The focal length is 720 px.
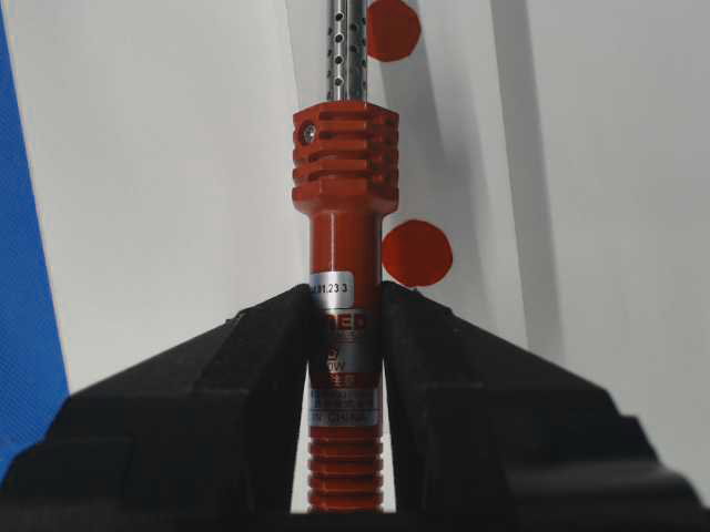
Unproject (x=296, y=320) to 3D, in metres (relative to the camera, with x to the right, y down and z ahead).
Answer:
(-0.010, 0.008, 0.134)

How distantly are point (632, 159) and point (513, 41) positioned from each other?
0.163 feet

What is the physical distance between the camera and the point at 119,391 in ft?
0.284

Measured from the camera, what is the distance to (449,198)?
0.646 ft

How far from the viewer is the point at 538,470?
2.83 inches

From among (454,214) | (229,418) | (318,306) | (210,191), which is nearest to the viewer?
(229,418)

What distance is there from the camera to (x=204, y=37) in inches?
8.46

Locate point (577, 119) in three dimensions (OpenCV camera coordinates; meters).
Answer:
(0.067, -0.047, 0.214)

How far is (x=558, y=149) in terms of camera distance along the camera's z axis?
0.214m

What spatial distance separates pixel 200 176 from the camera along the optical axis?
0.218 meters

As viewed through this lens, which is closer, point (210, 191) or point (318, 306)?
point (318, 306)

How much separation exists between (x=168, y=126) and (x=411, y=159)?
75 millimetres

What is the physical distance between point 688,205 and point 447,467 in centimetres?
17.1

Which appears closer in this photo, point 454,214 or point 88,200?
point 454,214

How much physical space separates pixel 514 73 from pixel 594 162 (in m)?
0.035

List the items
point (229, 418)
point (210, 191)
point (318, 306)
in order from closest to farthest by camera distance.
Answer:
point (229, 418) → point (318, 306) → point (210, 191)

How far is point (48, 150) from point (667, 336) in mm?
196

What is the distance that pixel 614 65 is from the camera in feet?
0.697

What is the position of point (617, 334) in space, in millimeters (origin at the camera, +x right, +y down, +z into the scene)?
(80, 18, 217)

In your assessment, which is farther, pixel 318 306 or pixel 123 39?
pixel 123 39

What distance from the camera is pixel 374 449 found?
153mm

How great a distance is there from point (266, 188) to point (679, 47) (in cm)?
12.9

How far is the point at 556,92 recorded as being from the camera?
21.3cm
